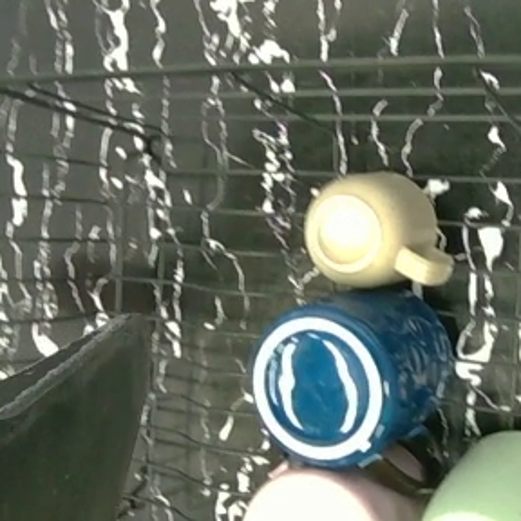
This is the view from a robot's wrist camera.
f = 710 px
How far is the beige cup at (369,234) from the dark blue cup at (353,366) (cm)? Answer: 7.0
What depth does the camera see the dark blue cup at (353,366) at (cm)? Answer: 34.2
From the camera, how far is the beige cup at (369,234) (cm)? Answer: 37.0
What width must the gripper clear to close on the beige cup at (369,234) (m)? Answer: 0.073
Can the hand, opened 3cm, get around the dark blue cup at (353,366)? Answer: no
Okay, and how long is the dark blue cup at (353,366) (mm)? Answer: 115
